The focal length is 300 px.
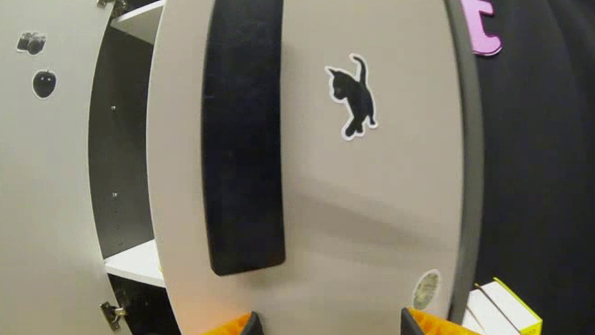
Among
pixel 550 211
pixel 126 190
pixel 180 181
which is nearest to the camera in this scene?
pixel 180 181

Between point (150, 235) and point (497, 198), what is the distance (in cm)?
79.5

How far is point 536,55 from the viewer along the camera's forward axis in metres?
0.564

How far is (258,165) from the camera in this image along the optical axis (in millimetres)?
123

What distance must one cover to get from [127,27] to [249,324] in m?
0.550

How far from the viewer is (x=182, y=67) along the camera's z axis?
11.0 cm

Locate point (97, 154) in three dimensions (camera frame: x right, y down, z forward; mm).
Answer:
(-322, -27, 387)

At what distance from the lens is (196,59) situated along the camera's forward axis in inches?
4.39

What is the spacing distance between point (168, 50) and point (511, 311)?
0.494 m

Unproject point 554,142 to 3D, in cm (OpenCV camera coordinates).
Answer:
(69.1, -8.7, 56.0)

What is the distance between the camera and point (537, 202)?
574mm

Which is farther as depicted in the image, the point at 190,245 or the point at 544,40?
the point at 544,40

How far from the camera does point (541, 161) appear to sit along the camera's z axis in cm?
57.0

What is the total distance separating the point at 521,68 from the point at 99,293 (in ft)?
3.557

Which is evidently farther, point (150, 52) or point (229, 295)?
point (150, 52)

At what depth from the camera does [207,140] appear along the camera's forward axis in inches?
4.47

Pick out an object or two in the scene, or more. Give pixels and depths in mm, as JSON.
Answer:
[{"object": "long black handle", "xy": [242, 117], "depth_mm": 118}]

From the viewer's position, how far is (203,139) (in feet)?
0.371
